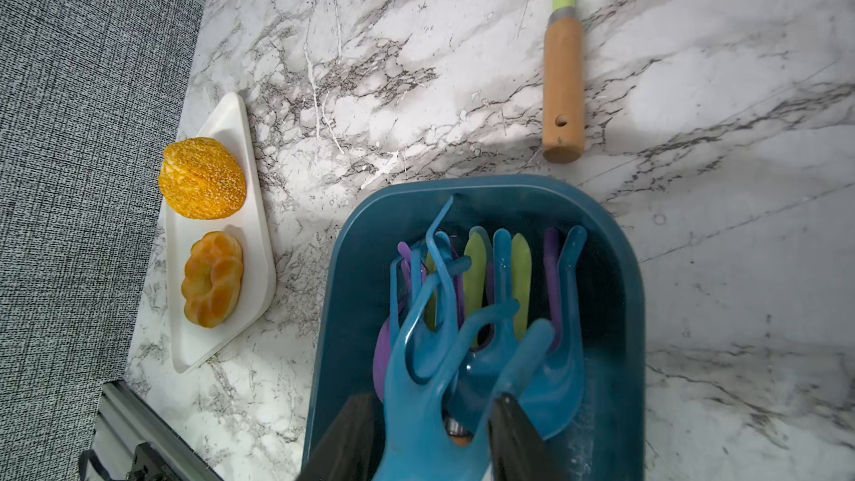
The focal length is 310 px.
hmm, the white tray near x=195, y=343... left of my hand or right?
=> left
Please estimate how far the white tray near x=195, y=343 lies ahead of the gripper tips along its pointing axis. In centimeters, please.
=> 24.1 centimeters
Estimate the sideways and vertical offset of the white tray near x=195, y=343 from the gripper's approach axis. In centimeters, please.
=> left 30.5 centimeters and down 20.9 centimeters
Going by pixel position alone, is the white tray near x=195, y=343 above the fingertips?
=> yes
